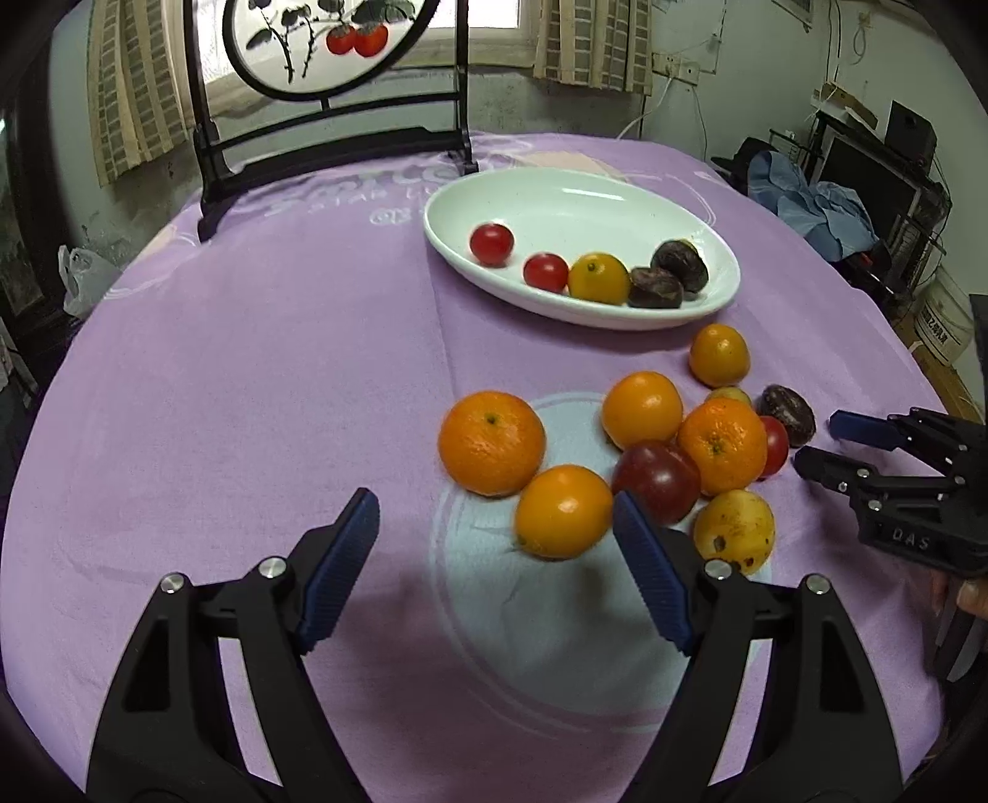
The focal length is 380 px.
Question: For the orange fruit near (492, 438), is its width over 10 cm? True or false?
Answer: false

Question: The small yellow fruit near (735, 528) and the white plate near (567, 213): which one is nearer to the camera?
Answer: The small yellow fruit is nearer the lens.

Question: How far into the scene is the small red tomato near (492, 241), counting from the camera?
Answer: The small red tomato near (492, 241) sits about 24 cm away.

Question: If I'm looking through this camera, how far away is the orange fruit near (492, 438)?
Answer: It's about 14 cm away.

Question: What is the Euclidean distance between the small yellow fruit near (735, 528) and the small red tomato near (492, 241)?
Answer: 22 cm or so.

